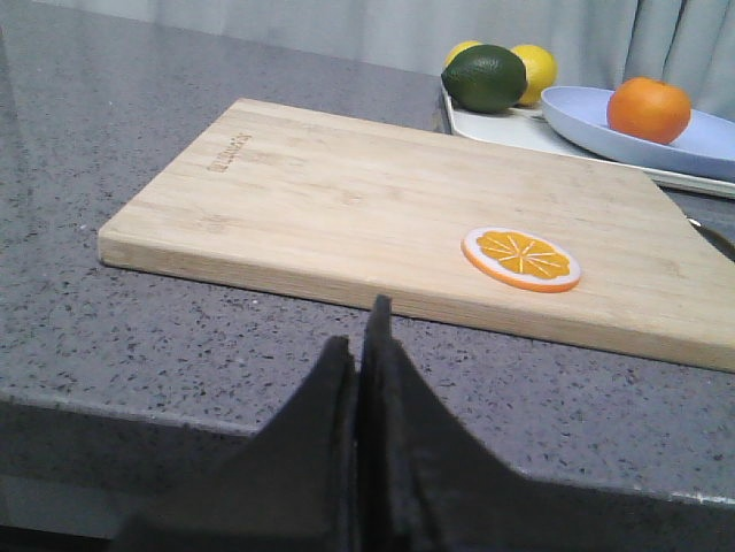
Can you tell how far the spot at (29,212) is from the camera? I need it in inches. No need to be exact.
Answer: The spot at (29,212) appears at a camera distance of 11 inches.
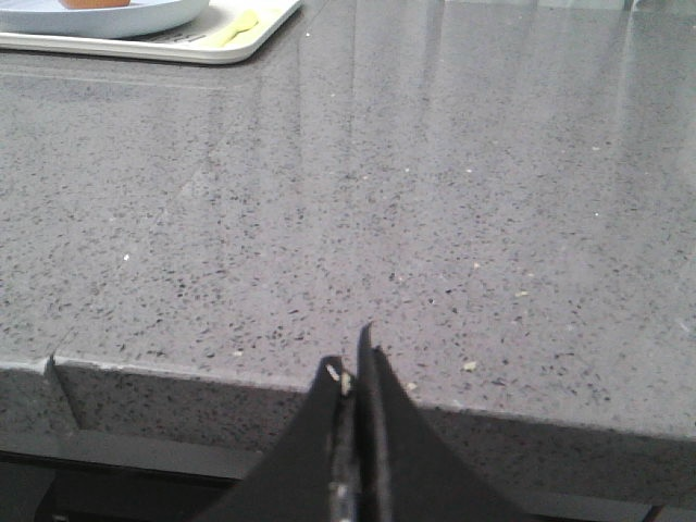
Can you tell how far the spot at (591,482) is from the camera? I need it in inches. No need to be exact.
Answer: The spot at (591,482) appears at a camera distance of 7 inches.
